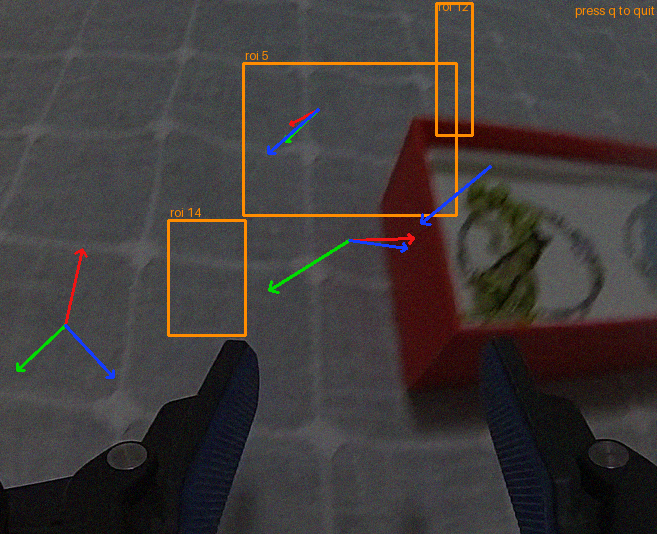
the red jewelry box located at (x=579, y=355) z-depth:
18.8 centimetres.
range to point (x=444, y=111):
29.5 centimetres.
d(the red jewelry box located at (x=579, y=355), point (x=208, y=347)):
14.0 centimetres.
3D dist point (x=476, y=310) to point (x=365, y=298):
5.7 centimetres.
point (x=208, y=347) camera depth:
19.9 centimetres.
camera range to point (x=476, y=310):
17.8 centimetres.
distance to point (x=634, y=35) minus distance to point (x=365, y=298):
19.9 centimetres.
